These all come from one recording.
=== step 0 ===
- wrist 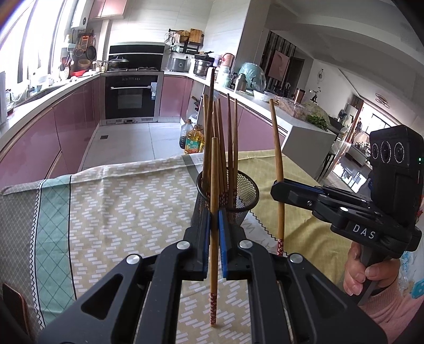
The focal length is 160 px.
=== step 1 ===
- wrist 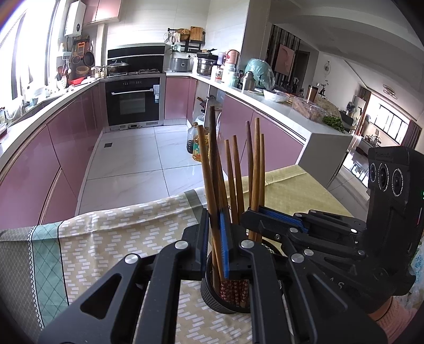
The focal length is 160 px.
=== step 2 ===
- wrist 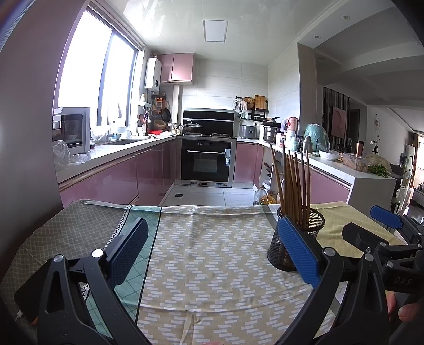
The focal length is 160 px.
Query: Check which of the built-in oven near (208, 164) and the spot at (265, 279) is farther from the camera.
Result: built-in oven near (208, 164)
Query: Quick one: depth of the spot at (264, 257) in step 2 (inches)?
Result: 10.6
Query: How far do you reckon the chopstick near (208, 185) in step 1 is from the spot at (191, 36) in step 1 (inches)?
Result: 111.6
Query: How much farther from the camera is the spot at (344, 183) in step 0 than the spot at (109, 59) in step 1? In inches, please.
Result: 49.5
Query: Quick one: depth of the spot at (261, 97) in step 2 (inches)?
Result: 107.4
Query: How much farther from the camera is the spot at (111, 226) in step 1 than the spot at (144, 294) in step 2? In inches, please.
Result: 2.3
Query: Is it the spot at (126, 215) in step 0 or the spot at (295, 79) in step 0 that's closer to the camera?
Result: spot at (126, 215) in step 0
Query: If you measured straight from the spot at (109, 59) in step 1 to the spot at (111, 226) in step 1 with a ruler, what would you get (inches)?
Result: 102.0
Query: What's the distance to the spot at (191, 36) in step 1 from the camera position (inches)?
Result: 75.5
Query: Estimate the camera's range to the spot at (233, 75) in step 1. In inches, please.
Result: 48.9
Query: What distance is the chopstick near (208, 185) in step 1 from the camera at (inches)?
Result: 4.7
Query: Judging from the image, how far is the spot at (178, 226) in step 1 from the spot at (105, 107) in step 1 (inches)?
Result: 87.1
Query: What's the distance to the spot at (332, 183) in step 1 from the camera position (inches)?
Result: 85.7
